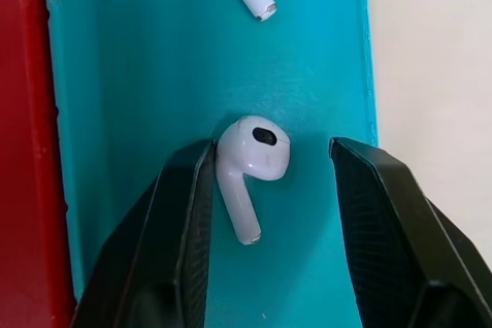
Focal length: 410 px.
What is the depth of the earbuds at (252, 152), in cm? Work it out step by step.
Physical size ≈ 2.6 cm
Edge pixels: (229, 215), (266, 119)
Size in pixels = √((266 − 229)² + (215 − 119)²) = 103 px
Distance from the camera = focal length × physical size / size in pixels = 410 × 2.6 / 103 = 10.3 cm
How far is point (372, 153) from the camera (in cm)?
8.2
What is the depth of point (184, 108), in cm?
10.2
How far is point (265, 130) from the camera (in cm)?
10.3
